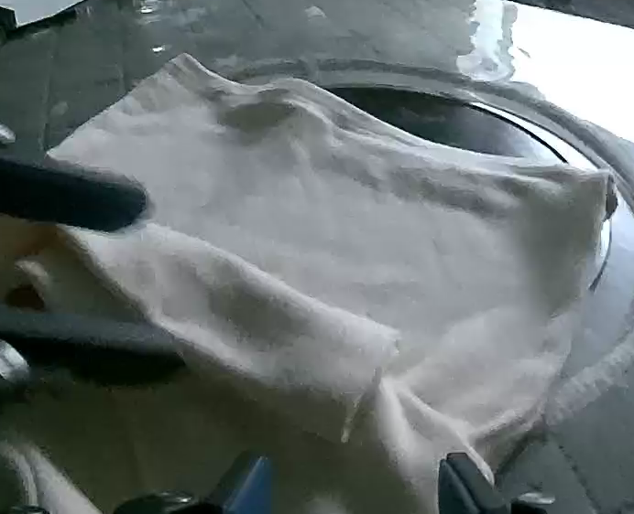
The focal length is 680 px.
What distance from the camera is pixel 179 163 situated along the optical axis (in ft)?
1.151

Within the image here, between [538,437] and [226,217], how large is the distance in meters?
0.170

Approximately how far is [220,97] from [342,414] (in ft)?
0.958

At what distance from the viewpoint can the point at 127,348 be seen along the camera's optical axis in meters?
0.148

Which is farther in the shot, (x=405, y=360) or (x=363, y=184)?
(x=363, y=184)

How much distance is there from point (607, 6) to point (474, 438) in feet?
5.437

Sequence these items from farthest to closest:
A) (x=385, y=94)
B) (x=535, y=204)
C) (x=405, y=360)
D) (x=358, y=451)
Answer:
(x=385, y=94)
(x=535, y=204)
(x=405, y=360)
(x=358, y=451)

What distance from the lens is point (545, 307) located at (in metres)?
0.256

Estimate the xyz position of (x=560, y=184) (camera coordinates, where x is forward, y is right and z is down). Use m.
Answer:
(0.309, 0.115, -0.036)

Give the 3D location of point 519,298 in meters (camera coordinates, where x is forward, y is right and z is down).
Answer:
(0.262, 0.080, 0.016)

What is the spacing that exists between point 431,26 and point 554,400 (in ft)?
1.228

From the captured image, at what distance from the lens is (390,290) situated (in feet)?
0.881

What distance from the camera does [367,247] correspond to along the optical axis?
0.291 meters

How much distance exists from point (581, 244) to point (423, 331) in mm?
81

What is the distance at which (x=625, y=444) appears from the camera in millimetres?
206

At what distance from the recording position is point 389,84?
0.428 metres

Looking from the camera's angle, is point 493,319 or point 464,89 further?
point 464,89

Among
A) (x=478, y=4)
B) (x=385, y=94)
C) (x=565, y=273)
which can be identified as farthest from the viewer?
(x=478, y=4)

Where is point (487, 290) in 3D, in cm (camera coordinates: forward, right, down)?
(26.7, 6.8, 1.3)

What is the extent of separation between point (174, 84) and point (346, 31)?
0.159m

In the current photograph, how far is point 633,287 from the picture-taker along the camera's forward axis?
10.62 inches

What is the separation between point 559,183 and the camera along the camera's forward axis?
30.9 centimetres
